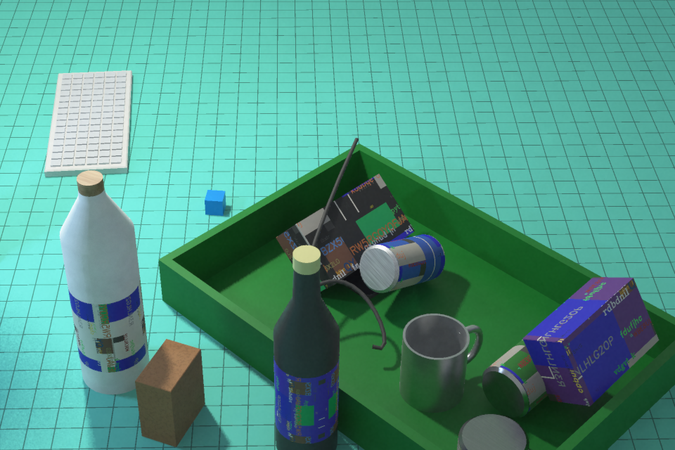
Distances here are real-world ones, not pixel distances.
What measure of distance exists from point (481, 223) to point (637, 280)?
241 mm

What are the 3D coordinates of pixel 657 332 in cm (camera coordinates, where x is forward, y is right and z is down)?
(156.9, 42.0, 14.1)

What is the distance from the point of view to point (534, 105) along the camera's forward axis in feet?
6.862

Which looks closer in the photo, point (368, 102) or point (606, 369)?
point (606, 369)

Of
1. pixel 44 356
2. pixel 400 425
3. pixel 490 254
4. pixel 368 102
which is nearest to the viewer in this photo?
pixel 400 425

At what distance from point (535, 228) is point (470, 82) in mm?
427

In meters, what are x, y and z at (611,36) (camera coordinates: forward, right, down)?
(2.290, 0.525, -0.361)

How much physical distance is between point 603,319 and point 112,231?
600 mm

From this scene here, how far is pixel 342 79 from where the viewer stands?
215.0 cm

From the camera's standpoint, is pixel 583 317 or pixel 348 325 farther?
pixel 348 325

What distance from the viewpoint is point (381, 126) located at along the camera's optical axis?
203.1 centimetres

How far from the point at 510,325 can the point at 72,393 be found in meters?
0.594

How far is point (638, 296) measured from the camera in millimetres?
1492

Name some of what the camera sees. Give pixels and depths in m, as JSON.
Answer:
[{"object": "block", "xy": [215, 202], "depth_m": 1.816}]

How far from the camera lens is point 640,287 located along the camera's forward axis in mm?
1712

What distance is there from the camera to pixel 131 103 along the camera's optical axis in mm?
2076

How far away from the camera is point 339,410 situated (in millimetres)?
1465

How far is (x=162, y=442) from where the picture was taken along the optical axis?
146.8 cm
